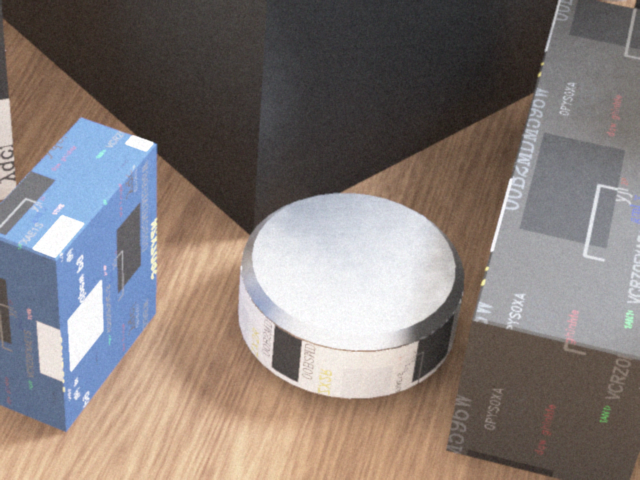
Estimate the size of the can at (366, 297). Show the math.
Real span: about 8.2 cm
Edges: (240, 284), (459, 308)
Span in pixels = sqrt((459 - 240)^2 + (308 - 284)^2) = 220 px
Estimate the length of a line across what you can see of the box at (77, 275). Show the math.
Real span: about 10.7 cm
Edges: (77, 416), (78, 120)
Span in pixels = sqrt((78 - 77)^2 + (416 - 120)^2) = 296 px
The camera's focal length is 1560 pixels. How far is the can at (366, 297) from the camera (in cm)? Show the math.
Depth = focal length * real span / span in pixels = 1560 * 8.2 / 220 = 58.1 cm
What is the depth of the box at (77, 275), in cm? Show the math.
Depth = focal length * real span / span in pixels = 1560 * 10.7 / 296 = 56.4 cm
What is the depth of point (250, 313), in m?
0.58
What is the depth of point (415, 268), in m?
0.59
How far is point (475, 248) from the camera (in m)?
0.65
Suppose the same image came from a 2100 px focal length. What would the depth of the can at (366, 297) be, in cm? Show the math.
Depth = focal length * real span / span in pixels = 2100 * 8.2 / 220 = 78.3 cm
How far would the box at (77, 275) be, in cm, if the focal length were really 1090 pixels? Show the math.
Depth = focal length * real span / span in pixels = 1090 * 10.7 / 296 = 39.4 cm
